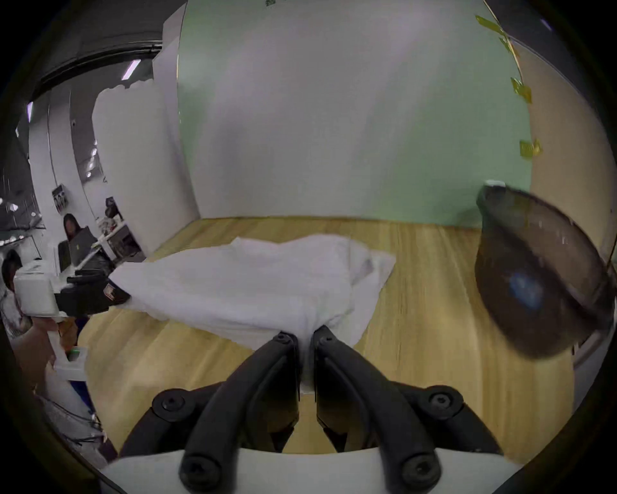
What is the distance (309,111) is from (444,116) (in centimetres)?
33.2

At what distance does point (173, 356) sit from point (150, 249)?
1.719 ft

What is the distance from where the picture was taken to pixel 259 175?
51.3 centimetres

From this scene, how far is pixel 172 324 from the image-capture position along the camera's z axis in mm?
262

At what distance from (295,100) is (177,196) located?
591 millimetres

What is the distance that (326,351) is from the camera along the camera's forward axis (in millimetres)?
75

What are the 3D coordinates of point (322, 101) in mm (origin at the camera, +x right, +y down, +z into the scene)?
(33, -358, 354)

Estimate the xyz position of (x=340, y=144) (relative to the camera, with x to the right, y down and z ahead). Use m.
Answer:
(0.077, -0.252, 0.400)

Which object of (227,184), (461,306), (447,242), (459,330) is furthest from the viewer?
(227,184)

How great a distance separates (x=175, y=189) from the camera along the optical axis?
59.9cm

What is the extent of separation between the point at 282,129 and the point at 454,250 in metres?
0.52

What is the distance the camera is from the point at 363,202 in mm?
453

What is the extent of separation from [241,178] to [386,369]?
1.963 ft

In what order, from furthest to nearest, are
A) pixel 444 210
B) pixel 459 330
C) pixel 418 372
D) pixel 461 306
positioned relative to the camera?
pixel 444 210 > pixel 461 306 > pixel 459 330 > pixel 418 372

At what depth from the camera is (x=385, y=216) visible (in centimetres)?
45.2

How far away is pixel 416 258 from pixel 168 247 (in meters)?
0.75

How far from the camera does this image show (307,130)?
406 millimetres

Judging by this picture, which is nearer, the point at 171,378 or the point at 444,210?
the point at 171,378

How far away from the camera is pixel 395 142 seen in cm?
35.2

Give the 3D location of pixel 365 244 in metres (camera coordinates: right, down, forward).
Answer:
(0.125, -0.006, 0.387)

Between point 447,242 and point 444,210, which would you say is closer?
point 447,242

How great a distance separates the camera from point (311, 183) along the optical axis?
1.566ft

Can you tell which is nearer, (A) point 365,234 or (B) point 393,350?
(B) point 393,350
